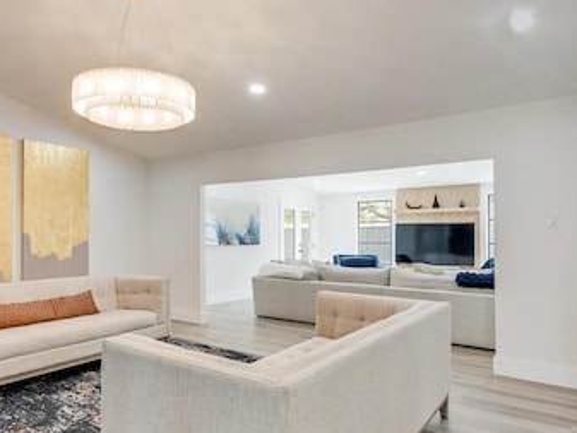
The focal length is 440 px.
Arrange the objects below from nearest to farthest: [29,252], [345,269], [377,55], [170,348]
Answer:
[170,348] → [377,55] → [29,252] → [345,269]

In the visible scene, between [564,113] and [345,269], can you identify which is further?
[345,269]

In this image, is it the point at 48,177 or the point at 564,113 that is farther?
the point at 48,177

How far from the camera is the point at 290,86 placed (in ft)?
14.0

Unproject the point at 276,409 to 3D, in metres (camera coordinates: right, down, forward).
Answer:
(-0.04, 0.56, 1.26)

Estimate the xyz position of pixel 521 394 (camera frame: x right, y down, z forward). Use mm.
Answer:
(1752, 1398, 3719)

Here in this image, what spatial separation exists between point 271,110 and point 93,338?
9.47 feet

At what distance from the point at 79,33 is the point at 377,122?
299cm

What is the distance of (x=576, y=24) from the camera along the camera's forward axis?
10.7ft

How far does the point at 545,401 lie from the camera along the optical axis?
359cm

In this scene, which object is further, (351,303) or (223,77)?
(223,77)

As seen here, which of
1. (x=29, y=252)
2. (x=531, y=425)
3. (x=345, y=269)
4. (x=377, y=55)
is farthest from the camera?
(x=345, y=269)

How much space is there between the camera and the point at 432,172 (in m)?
8.19

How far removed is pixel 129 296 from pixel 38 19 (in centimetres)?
275

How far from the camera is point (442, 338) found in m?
2.94

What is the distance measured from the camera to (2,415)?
2677 millimetres

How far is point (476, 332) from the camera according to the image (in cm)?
516

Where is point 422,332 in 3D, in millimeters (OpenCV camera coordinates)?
(689, 637, 2513)

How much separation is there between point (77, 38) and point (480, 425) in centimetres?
426

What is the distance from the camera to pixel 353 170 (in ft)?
16.9

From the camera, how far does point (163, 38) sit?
3.66 metres

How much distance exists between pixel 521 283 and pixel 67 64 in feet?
15.1

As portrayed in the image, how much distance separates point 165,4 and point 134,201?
368cm
